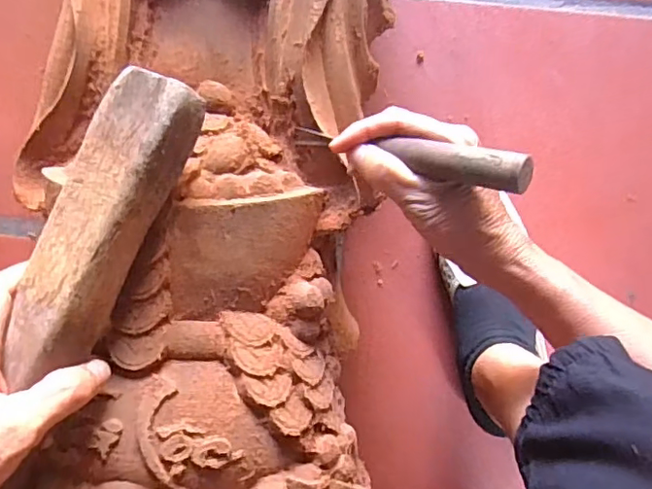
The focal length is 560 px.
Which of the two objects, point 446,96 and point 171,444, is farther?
point 446,96

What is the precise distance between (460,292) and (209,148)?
24.7 centimetres

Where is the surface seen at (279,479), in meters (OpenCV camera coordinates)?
(-0.029, 0.150, 0.361)

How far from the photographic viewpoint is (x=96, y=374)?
12.70 inches

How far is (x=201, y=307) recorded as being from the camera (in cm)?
36.2

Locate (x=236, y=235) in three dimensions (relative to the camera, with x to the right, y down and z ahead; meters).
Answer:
(-0.056, -0.005, 0.357)

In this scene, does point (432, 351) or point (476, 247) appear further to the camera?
point (432, 351)

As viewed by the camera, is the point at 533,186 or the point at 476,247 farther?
the point at 533,186

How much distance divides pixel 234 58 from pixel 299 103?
0.207 ft

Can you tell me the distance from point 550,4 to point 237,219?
0.402 meters

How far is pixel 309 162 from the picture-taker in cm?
40.7

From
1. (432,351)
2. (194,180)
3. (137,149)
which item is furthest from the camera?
(432,351)

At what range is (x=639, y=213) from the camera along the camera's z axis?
20.92 inches

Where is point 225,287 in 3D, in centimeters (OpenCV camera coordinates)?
(-6.3, 2.7, 36.1)

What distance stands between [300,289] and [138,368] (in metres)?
0.110

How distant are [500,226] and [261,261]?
151mm

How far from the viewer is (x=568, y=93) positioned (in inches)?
21.21

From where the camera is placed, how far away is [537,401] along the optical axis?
0.298 m

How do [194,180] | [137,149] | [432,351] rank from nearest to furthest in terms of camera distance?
1. [137,149]
2. [194,180]
3. [432,351]

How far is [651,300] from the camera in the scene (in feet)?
1.728

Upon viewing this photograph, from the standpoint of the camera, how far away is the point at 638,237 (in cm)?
53.2

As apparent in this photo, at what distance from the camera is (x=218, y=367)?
0.358 m

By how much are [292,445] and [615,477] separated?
0.211 m
